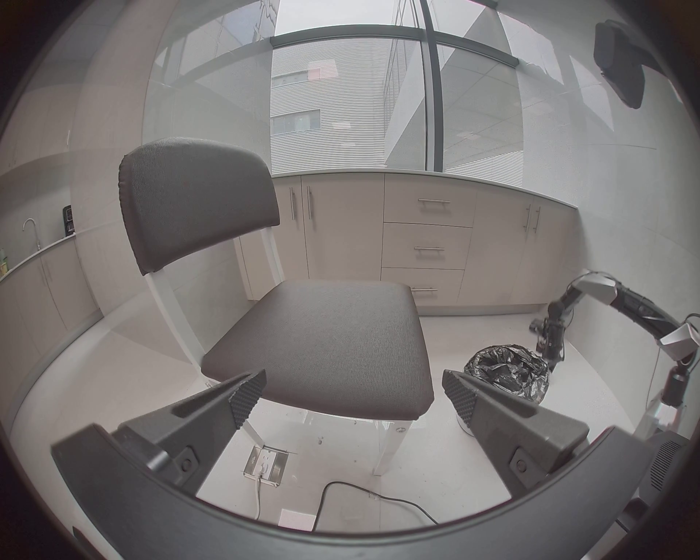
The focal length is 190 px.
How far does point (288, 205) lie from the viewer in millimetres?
827

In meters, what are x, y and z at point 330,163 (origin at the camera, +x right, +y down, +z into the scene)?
(-0.145, -0.828, 1.206)

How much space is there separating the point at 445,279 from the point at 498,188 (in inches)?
21.33

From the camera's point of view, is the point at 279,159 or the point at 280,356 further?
the point at 279,159

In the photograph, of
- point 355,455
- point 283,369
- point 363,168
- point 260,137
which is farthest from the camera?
point 260,137

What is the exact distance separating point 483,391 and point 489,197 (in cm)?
101.8

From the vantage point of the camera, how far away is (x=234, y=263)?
0.926 metres

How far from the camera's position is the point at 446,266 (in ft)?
2.992

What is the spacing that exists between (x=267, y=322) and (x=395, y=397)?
273mm

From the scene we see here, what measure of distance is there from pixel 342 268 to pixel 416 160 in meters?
0.958

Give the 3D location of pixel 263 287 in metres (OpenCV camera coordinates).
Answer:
(-0.494, 0.040, 1.017)

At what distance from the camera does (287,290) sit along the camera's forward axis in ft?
1.620

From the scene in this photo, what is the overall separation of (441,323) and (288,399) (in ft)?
3.401

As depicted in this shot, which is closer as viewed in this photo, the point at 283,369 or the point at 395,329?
the point at 283,369

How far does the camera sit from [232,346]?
29.3 centimetres

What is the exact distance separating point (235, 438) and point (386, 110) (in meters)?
1.912

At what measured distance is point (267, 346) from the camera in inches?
11.54

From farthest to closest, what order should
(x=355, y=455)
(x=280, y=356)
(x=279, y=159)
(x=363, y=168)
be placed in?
(x=279, y=159) → (x=363, y=168) → (x=355, y=455) → (x=280, y=356)

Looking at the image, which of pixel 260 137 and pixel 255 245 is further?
pixel 260 137

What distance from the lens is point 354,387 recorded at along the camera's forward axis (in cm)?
22.9

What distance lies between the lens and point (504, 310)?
3.473 feet

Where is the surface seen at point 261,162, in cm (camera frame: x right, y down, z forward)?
(-22.9, -30.3, 41.3)

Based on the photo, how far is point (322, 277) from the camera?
987 millimetres
